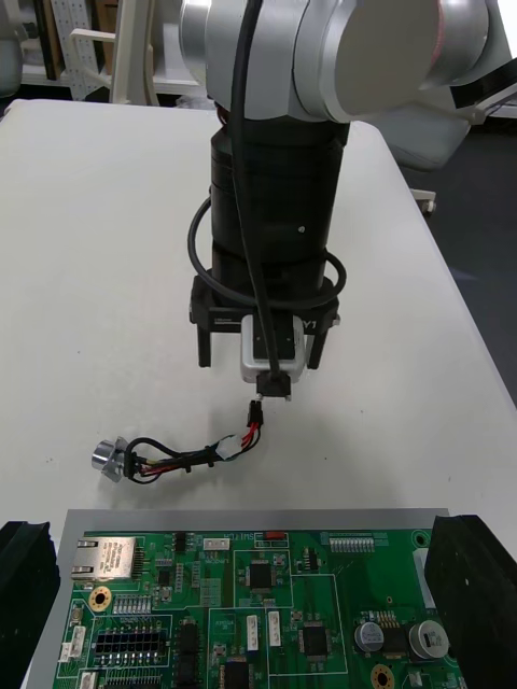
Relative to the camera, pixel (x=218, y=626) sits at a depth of 17.7 cm.
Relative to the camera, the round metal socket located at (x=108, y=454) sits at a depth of 35.5 cm.
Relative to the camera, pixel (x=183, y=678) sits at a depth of 16.1 cm.
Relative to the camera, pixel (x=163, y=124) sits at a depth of 79.5 cm.
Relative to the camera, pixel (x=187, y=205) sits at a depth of 63.5 cm.
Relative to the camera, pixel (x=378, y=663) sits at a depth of 17.3 cm.
